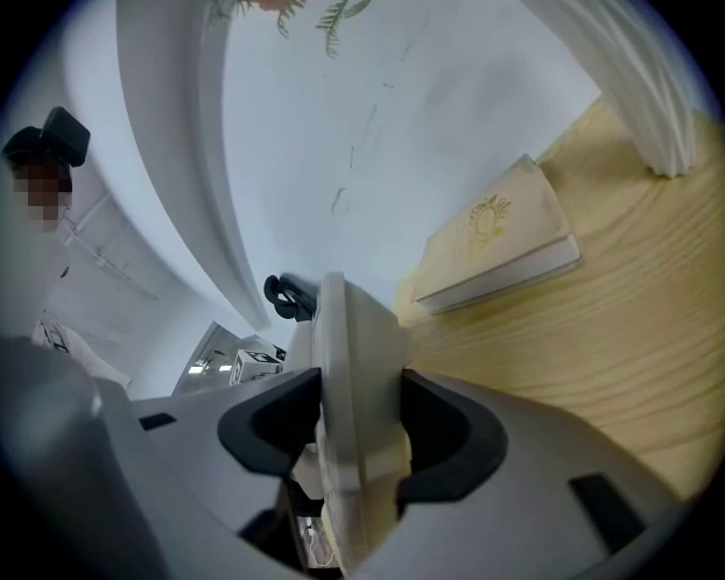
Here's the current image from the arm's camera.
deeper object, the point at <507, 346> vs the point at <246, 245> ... the point at <246, 245>
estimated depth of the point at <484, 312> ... 182 millimeters
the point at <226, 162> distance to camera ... 345 millimeters
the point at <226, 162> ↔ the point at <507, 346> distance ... 680 millimeters
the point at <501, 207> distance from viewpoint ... 157 millimeters
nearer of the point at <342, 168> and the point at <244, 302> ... the point at <342, 168>
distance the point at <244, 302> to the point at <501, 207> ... 1645 millimeters
